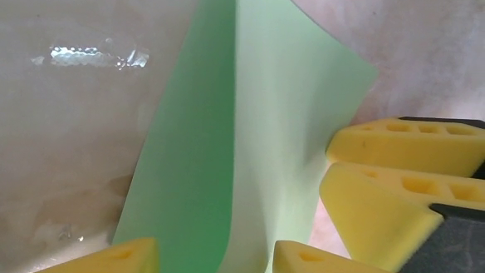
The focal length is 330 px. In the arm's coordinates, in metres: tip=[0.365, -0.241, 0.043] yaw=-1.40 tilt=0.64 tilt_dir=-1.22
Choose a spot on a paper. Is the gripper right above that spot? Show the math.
Paper: pixel (303, 86)
Where the gripper would land: (176, 216)
Error right in the image ≈ 0.059 m
Error up in the image ≈ 0.038 m
Image right, in the arm's axes = (cos(yaw), sin(yaw)) = (cos(-1.40), sin(-1.40)) = (0.170, -0.985)
Image up, in the arm's axes = (-sin(yaw), cos(yaw)) = (0.985, 0.170)
Move = error right × image right + error up × image up = 0.059 × (0.170, -0.985) + 0.038 × (0.985, 0.170) = (0.047, -0.052) m
New position = tip + move = (0.365, -0.241) + (0.047, -0.052) = (0.412, -0.293) m
Distance to move = √(0.047² + (-0.052)²) = 0.070 m
Lined up (within 0.02 m)? 0.070 ≥ 0.02, so no
